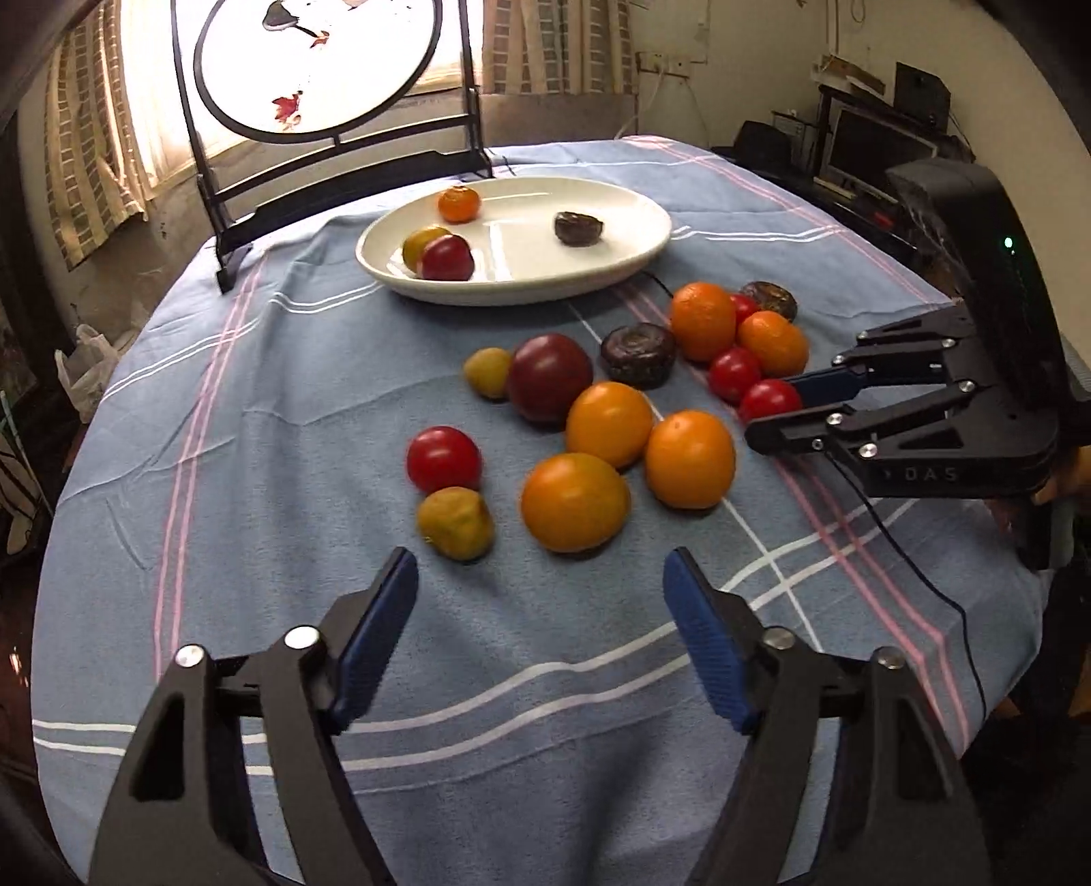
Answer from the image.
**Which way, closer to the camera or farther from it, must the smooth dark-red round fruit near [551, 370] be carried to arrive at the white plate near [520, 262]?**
farther

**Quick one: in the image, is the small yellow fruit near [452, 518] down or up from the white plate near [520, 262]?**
down

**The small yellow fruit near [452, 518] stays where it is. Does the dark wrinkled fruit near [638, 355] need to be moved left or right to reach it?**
left

